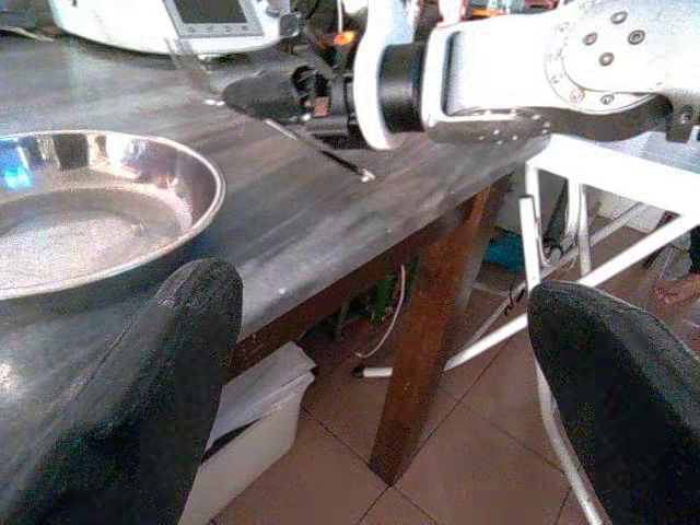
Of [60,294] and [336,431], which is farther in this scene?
[336,431]

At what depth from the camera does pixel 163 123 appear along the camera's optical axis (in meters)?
0.363

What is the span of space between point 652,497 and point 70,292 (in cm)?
18.5

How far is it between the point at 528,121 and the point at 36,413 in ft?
0.748

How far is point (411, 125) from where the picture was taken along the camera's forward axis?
242 mm

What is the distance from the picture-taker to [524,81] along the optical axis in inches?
7.83

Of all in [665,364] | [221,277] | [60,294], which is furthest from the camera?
[60,294]

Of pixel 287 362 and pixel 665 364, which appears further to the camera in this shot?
pixel 287 362

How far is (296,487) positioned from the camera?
2.719ft

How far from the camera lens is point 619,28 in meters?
0.173

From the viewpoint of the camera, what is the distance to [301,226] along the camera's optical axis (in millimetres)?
252

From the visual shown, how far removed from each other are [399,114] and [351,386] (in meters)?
0.867

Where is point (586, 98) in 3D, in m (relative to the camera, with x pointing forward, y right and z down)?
(0.186, 0.098, -0.069)

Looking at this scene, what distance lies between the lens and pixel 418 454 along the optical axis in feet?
2.989

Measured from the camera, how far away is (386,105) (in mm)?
234

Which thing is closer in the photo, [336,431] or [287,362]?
[287,362]

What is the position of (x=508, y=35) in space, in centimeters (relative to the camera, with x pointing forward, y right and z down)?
(19.8, 6.9, -10.2)

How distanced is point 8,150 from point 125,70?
0.285m

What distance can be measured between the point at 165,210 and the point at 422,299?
1.317 feet

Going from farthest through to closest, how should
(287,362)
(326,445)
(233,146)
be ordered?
(326,445) > (287,362) > (233,146)

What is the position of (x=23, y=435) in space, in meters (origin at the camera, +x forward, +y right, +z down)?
(0.138, -0.104, 0.055)

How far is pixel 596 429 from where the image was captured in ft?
0.246

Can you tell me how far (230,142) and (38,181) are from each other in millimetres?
132
